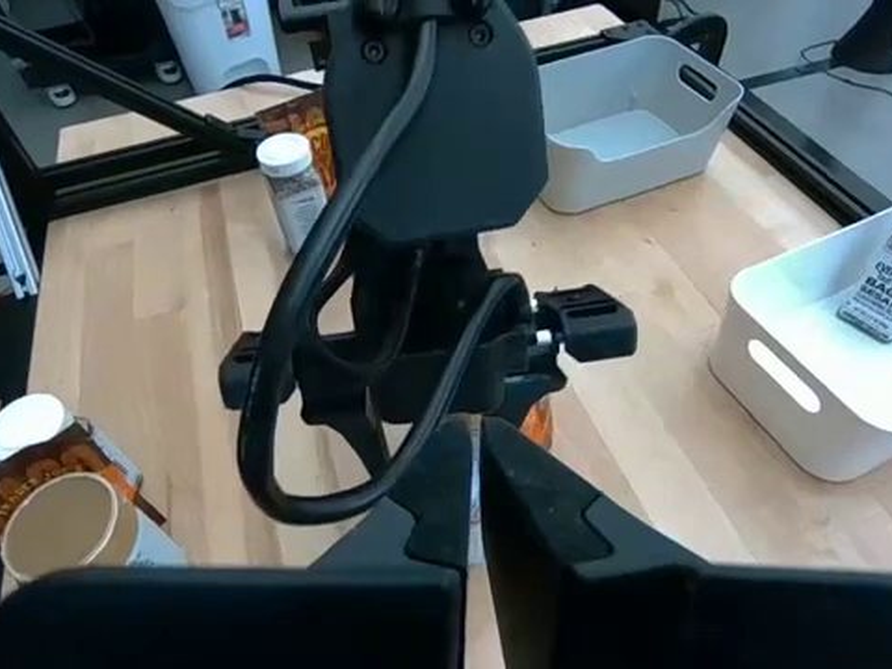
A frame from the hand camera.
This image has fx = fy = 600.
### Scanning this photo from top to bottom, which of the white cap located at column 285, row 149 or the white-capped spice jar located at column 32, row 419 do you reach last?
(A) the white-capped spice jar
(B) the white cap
(A)

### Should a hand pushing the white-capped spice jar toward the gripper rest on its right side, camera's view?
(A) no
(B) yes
(A)

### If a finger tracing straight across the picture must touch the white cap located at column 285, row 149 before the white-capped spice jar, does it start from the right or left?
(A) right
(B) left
(A)

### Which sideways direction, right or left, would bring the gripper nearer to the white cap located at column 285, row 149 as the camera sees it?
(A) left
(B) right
(A)

